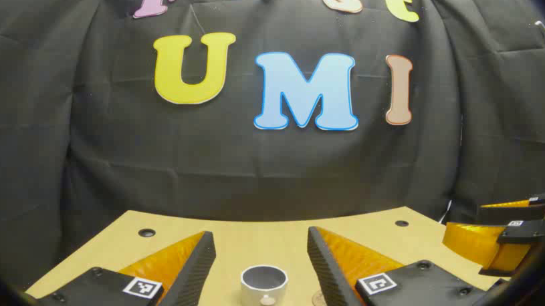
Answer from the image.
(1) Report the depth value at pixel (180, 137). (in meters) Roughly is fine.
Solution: 0.61 m.
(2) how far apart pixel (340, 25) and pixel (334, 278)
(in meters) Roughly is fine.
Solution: 0.81 m.
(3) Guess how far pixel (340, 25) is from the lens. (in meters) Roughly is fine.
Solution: 0.61 m.
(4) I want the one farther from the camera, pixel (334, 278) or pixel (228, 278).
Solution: Pixel (228, 278).
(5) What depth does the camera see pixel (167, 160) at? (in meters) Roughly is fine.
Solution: 0.62 m.
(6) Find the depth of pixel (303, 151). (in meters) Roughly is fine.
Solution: 0.66 m.
